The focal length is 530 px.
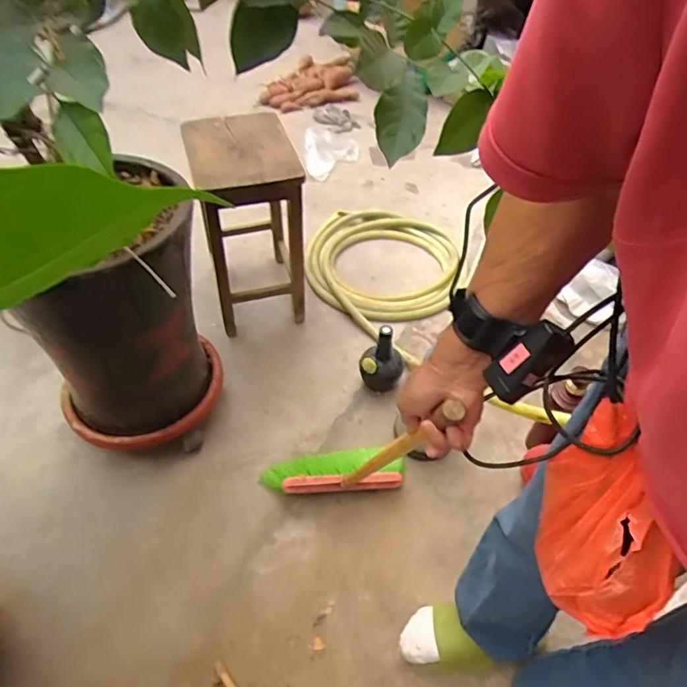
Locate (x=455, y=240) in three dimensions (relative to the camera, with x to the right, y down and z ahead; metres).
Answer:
(0.355, -0.324, 1.667)

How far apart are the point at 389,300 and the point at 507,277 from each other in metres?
1.070

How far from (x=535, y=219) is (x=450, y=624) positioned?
2.494 ft

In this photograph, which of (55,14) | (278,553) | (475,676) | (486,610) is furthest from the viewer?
(278,553)

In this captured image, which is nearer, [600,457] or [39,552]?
[600,457]

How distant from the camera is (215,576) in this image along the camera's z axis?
978 mm

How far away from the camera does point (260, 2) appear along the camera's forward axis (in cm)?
41.3

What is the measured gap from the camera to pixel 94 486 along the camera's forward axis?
43.14 inches

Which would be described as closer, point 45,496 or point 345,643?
point 345,643

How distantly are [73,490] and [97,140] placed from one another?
1.005m

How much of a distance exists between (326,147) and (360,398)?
1.201 m

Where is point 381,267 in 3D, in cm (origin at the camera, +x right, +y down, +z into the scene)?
(11.5, -23.1, 160.1)

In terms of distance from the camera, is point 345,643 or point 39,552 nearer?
point 345,643

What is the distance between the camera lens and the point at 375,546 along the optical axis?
1026 mm

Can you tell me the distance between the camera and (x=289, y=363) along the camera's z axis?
1.371 m

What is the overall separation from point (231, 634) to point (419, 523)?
0.401 metres

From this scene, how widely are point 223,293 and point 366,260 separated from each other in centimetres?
48.5

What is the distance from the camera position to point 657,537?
394mm

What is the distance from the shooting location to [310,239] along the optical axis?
164.9cm

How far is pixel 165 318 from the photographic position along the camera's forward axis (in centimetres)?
96.6

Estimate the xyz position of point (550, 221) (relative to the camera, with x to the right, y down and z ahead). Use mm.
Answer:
(143, -84, 365)

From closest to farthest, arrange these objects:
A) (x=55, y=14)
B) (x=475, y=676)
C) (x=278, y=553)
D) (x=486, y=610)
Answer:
(x=55, y=14)
(x=486, y=610)
(x=475, y=676)
(x=278, y=553)

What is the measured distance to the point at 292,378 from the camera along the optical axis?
1337mm
